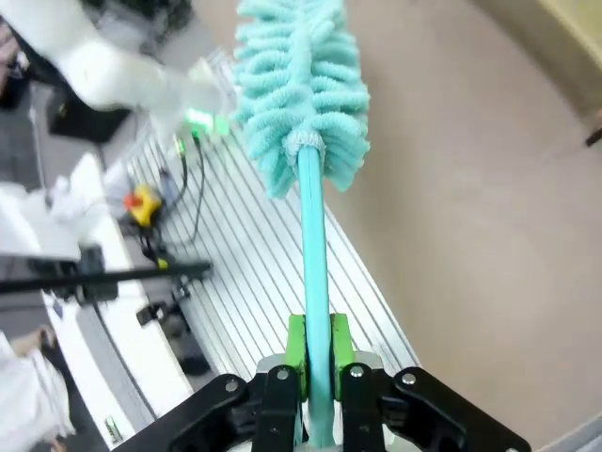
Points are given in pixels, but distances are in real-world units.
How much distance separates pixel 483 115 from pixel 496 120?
2.0 cm

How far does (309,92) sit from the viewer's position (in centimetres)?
14.6

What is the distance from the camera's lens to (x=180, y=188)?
32.38 inches

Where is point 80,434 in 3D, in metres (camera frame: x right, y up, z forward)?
(-0.922, -0.844, 1.031)

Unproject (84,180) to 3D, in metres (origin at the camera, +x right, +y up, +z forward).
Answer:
(-0.638, 0.157, 0.858)

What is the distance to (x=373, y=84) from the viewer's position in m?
0.497

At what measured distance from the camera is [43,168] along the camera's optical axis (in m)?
2.593

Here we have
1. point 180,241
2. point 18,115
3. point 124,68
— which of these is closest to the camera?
point 124,68

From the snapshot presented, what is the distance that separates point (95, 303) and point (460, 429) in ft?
2.948

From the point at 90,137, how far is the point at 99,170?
1.451 meters

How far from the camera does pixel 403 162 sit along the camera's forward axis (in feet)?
1.576

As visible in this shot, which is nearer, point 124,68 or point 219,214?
point 124,68

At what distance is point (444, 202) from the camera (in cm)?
45.6

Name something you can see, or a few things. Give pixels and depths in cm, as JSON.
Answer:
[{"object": "yellow-and-red stop button", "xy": [141, 203], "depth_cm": 81.5}, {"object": "grooved metal plate", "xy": [253, 274], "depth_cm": 74.2}]

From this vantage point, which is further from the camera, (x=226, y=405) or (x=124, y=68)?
(x=124, y=68)

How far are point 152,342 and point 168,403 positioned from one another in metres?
0.161

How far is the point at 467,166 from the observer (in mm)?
441

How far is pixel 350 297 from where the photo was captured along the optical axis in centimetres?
65.3
